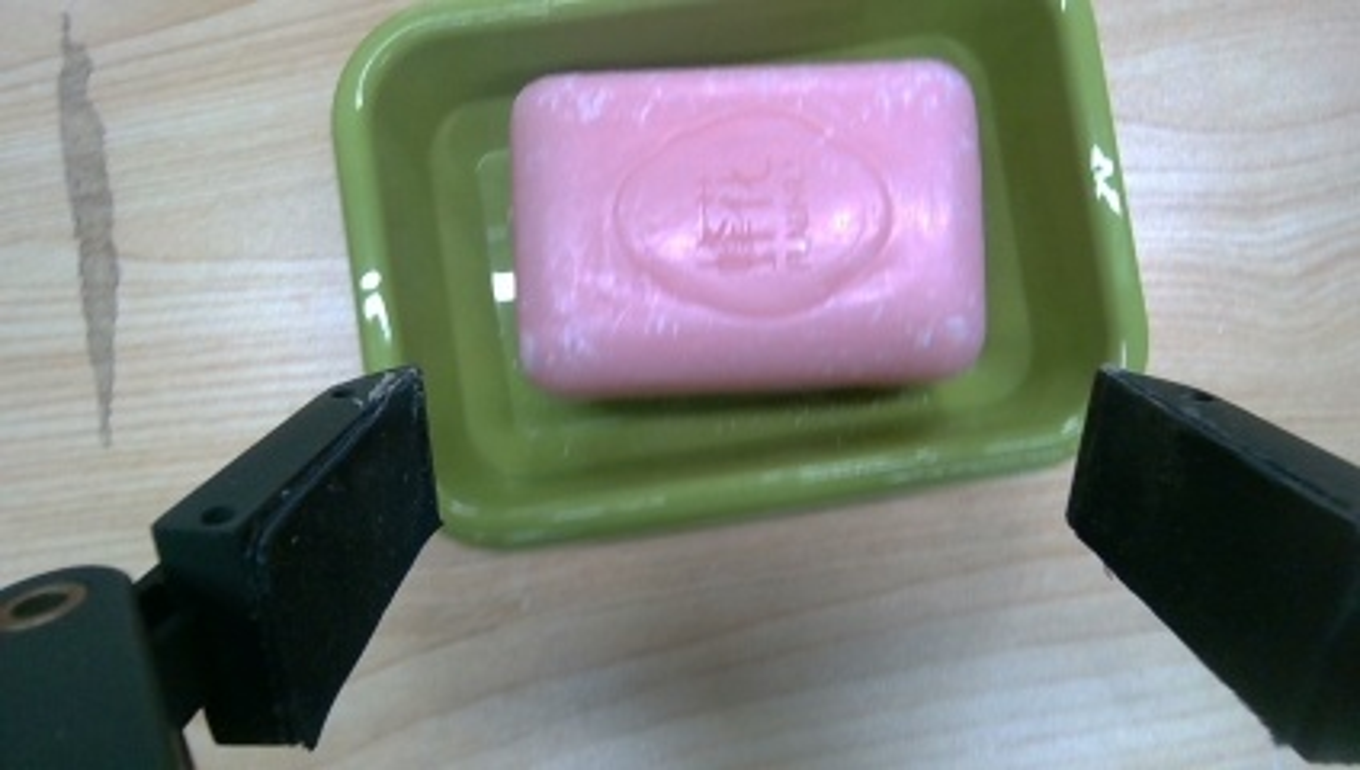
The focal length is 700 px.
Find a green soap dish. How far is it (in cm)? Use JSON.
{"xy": [559, 470], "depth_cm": 13.6}
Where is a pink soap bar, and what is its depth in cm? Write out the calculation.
Pixel: (748, 200)
Edges: (514, 237), (979, 221)
Apparent span = √((979 - 514)² + (237 - 221)²) = 465 px
Physical span ≈ 7.4 cm
Depth = focal length × physical span / apparent span = 700 × 7.4 / 465 = 11.1 cm
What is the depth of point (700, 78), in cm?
11.3
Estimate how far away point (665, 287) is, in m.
0.11
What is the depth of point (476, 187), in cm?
13.9
